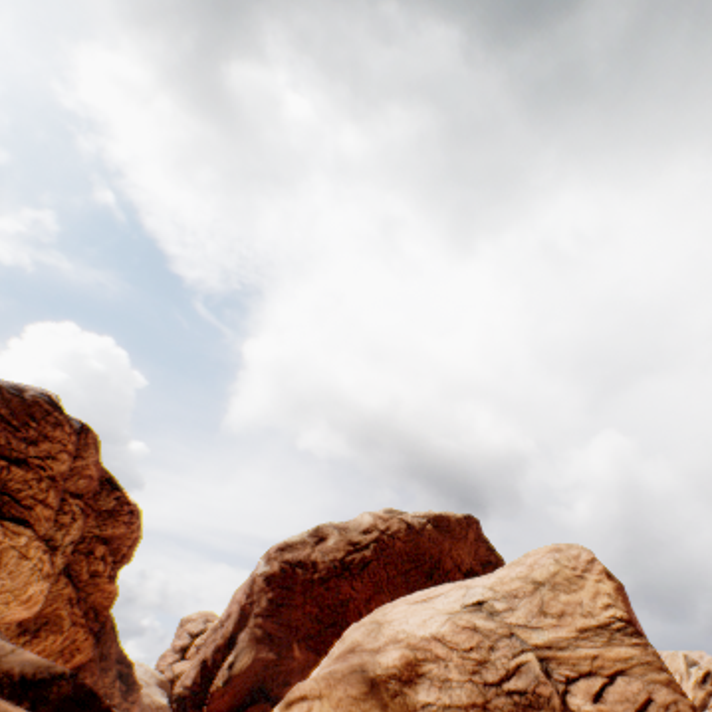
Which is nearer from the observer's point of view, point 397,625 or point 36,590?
point 36,590

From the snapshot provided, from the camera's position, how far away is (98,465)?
107ft

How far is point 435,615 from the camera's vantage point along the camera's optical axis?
3113 cm

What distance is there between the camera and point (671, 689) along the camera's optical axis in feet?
89.2

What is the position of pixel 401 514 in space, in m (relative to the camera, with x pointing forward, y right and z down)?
(59.35, 4.73, 15.52)

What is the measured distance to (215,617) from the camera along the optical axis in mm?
73667

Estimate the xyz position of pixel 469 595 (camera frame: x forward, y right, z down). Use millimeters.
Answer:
(34813, 6689, 14091)

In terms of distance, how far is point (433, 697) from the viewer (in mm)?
26188

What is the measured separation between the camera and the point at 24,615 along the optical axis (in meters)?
26.2

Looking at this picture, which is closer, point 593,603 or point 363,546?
point 593,603

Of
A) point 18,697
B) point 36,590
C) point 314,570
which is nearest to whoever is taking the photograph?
point 18,697

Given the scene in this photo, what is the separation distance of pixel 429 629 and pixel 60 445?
18.8 m

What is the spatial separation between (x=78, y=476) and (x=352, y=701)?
16201 millimetres

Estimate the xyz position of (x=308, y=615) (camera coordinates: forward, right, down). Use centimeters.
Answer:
(4869, -340, 2058)

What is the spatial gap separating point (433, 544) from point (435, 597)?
20249mm

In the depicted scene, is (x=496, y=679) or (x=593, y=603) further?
(x=593, y=603)

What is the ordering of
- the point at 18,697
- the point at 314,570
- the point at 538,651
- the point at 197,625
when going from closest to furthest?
the point at 18,697
the point at 538,651
the point at 314,570
the point at 197,625

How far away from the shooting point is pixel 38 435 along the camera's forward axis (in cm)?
2994

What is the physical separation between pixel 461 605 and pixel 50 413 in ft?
74.1

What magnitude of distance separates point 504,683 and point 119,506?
68.6ft

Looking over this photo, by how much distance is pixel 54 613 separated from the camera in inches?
1188

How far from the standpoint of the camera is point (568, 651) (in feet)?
95.8

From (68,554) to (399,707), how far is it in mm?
16566
